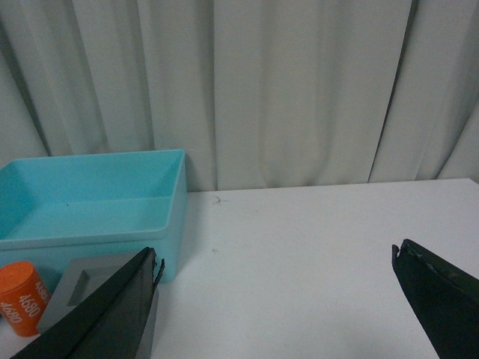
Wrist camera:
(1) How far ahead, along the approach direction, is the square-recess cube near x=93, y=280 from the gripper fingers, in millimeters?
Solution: 163 mm
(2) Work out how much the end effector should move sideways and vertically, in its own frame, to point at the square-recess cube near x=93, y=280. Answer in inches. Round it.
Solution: left by 7 in; down by 8 in
